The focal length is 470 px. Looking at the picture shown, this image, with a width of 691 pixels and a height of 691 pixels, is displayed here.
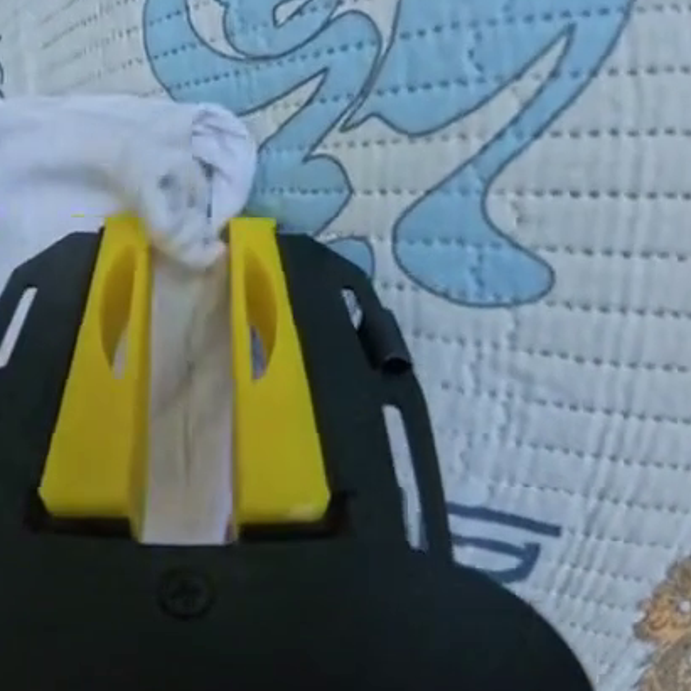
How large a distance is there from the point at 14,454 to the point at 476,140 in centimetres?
10.3

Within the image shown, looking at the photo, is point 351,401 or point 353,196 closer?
point 351,401

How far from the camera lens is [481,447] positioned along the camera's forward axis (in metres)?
0.12

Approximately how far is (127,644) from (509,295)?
0.304ft

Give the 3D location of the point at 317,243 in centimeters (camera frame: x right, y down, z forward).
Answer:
(-0.6, -2.3, 10.8)

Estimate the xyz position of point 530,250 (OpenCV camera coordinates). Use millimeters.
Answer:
(40, -18, 98)

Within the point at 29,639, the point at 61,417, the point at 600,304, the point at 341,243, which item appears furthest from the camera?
the point at 341,243

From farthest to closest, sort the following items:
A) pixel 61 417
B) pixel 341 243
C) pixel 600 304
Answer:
pixel 341 243 > pixel 600 304 > pixel 61 417

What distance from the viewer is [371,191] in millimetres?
108

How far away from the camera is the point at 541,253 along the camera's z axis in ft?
0.32

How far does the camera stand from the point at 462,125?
9.4 centimetres

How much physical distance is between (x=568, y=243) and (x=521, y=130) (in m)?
0.02

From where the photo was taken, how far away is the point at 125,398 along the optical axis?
2.76 inches

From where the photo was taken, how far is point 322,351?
0.09 metres

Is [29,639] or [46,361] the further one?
[46,361]

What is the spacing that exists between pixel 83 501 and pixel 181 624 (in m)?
0.02

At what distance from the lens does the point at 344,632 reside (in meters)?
0.05

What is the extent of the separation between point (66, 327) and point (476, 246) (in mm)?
85

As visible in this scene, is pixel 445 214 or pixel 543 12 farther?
pixel 445 214

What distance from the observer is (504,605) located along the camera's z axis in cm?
6.0

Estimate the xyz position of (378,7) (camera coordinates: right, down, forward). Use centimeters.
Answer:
(1.2, -7.3, 9.0)

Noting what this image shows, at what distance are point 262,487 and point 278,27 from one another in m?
0.10

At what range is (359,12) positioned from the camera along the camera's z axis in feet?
0.30
